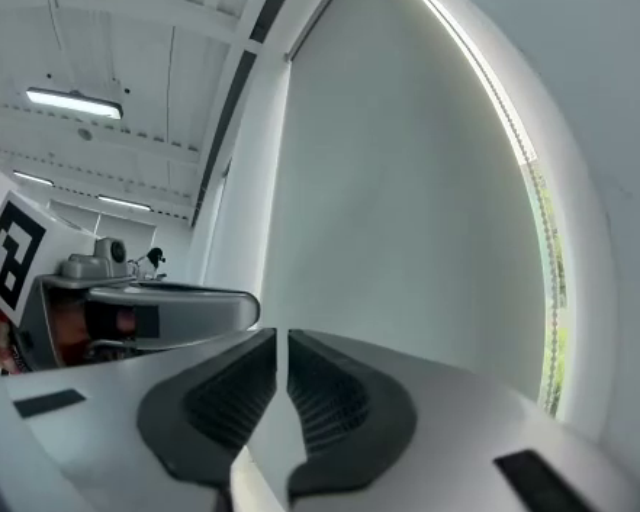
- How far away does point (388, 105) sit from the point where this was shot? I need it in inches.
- Looks like 14.6 in.
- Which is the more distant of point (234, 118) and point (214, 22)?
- It would be point (234, 118).
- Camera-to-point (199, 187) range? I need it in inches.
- I'd say 119.4 in.
